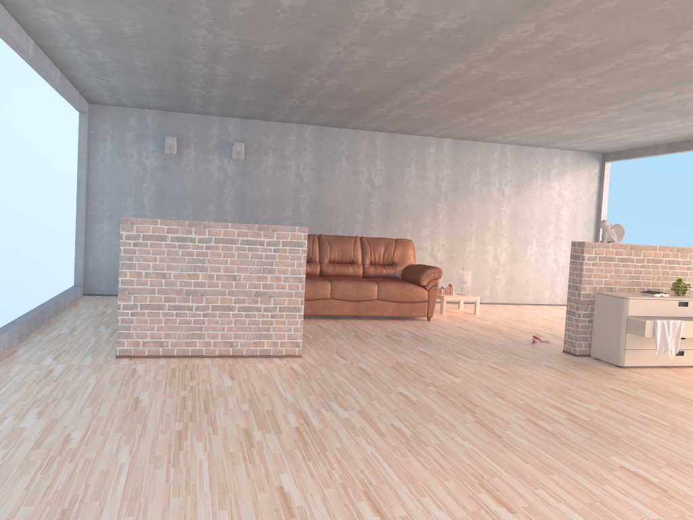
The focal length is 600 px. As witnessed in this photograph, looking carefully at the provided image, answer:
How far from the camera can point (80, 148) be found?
7618 mm

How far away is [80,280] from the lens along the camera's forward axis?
772 centimetres

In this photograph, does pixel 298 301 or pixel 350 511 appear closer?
pixel 350 511

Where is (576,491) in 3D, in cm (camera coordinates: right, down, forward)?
(98, 99, 257)

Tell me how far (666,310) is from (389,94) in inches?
131

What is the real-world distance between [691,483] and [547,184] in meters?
7.23

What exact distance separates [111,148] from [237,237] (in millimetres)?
4027

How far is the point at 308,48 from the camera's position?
4759 mm

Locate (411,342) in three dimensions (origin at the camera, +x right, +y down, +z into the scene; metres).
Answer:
(0.63, 0.80, 5.76)

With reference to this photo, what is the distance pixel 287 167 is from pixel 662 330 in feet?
17.1

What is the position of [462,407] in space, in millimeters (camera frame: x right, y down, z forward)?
(717, 913, 3705)

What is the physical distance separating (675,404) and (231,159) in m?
6.07

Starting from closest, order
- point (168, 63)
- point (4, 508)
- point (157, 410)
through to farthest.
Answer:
point (4, 508) → point (157, 410) → point (168, 63)

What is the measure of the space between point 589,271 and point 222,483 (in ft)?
13.7

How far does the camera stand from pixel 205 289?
464 cm

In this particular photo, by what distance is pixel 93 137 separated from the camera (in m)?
7.73

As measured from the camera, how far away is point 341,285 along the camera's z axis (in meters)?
6.88

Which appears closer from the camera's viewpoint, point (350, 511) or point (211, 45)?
point (350, 511)

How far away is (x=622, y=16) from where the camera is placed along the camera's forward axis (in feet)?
12.2

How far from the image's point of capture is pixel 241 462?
8.79 feet

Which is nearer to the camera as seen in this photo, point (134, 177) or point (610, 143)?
point (134, 177)

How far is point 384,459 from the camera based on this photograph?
2809mm

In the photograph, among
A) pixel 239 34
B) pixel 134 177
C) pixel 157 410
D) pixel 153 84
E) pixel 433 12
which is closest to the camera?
pixel 157 410
